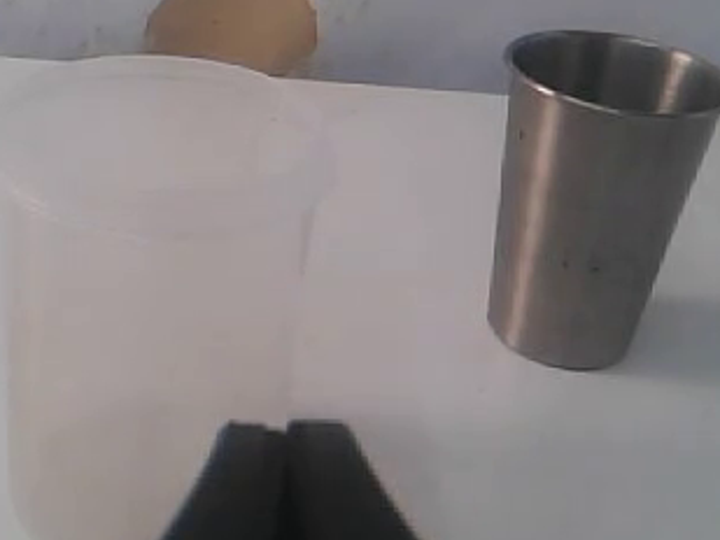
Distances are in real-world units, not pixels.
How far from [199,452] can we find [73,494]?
0.144 feet

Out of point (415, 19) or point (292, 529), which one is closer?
point (292, 529)

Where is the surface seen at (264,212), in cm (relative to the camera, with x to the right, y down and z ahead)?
(-2.4, -1.4, 28.9)

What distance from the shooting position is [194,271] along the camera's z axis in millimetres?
286

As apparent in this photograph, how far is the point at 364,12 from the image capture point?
2.565 ft

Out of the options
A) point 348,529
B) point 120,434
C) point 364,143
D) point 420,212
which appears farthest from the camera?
point 364,143

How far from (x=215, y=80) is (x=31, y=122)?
0.217 feet

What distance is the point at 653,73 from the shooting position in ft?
1.579

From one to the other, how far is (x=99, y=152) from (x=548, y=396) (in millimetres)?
235

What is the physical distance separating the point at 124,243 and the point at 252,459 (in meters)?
0.178

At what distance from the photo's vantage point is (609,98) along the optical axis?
0.490 metres

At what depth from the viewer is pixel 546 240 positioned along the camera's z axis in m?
0.455

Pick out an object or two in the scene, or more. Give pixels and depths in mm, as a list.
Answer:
- frosted cup (152, 303): 290 mm

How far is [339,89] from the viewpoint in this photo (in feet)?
2.471

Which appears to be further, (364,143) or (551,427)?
(364,143)

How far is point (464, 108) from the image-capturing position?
0.744 metres

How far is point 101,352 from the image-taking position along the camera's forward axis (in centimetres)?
30.1

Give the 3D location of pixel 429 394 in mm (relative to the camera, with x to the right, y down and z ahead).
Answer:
(27, 49, 459)
